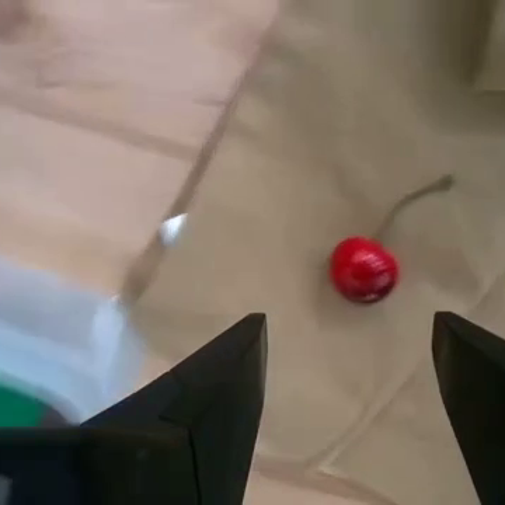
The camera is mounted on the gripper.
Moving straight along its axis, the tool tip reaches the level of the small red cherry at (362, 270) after 47 mm.
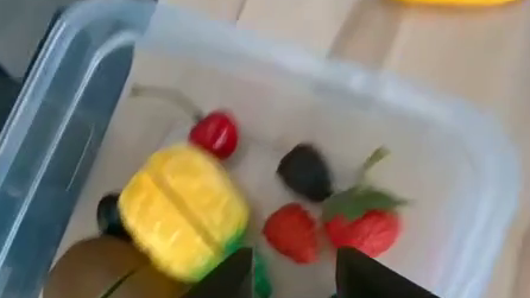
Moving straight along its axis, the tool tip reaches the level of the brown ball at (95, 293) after 33 mm.
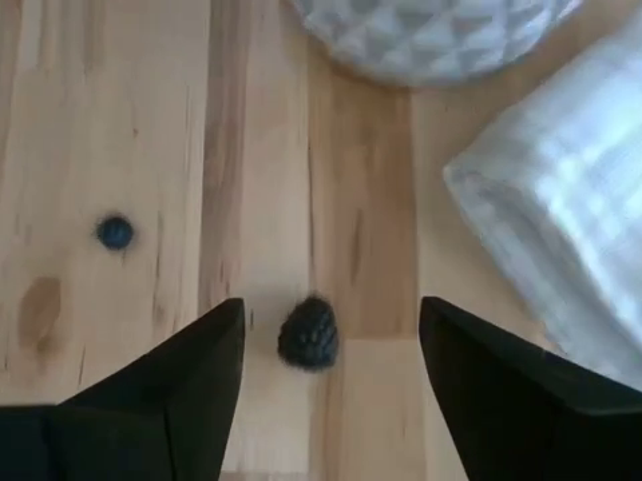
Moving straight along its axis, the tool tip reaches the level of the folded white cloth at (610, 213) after 48 mm.
